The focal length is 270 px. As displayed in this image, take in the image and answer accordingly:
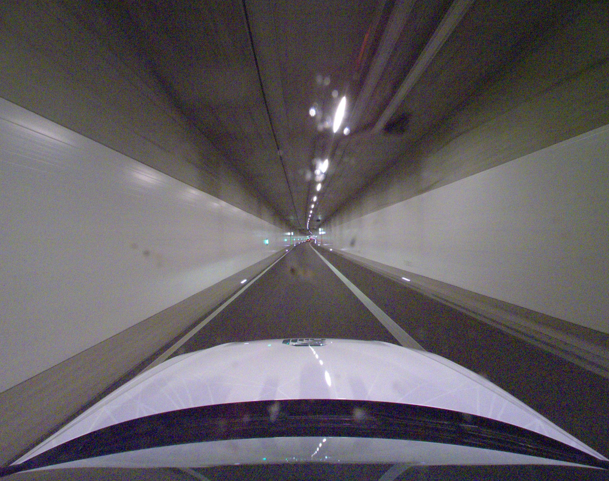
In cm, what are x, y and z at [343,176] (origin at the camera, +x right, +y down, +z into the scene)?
(225, -366, 1549)

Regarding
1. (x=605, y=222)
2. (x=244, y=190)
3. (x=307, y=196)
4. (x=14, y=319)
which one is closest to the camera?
(x=14, y=319)

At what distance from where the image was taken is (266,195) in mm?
20931

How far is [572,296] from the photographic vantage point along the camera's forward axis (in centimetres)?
450

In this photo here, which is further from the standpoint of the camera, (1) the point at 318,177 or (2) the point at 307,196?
(2) the point at 307,196

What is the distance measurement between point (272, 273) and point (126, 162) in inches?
306

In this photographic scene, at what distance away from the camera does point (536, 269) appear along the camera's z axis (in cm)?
516

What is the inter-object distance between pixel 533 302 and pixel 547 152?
278cm

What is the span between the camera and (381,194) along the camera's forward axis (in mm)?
14676

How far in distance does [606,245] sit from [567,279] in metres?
0.83

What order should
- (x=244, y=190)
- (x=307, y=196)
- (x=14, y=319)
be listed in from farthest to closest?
(x=307, y=196)
(x=244, y=190)
(x=14, y=319)

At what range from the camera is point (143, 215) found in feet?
16.9

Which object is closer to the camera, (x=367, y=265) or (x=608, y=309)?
(x=608, y=309)

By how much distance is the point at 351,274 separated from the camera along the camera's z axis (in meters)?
10.9

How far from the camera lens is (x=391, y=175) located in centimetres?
1302

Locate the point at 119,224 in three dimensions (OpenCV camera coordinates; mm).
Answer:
(-3156, -279, 4459)

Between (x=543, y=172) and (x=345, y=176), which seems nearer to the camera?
(x=543, y=172)

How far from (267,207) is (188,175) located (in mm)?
16054

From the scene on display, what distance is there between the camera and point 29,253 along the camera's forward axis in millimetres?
2967

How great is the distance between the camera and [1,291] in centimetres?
267

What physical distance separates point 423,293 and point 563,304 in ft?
9.18

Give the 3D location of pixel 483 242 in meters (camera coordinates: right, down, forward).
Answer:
(4.38, 0.05, 6.59)

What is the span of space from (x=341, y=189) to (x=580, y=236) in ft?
52.0
